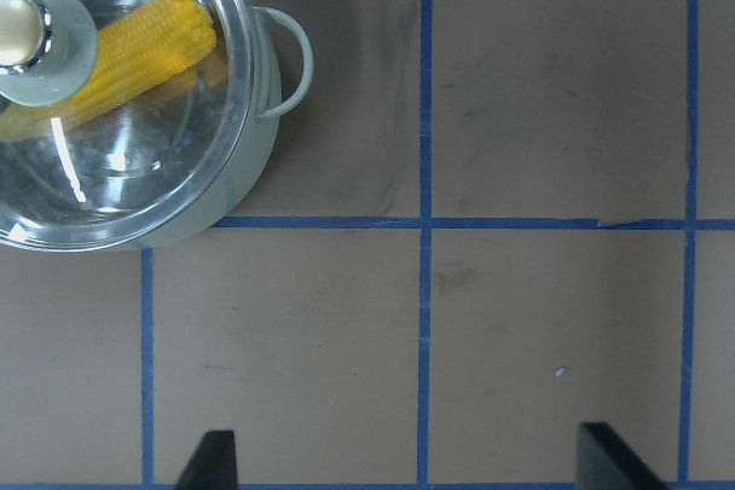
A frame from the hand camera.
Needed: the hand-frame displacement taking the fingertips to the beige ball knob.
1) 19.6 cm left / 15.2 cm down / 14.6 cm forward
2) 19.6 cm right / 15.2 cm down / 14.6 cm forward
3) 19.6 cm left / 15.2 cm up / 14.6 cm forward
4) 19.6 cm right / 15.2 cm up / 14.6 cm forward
3)
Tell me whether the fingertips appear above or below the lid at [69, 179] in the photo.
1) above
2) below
2)
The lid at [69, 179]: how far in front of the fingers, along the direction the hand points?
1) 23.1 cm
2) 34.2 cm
1)
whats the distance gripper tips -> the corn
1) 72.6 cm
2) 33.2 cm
2)
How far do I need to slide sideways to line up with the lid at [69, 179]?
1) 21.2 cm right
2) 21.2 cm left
2)
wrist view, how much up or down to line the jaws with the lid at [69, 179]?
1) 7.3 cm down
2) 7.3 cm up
2)
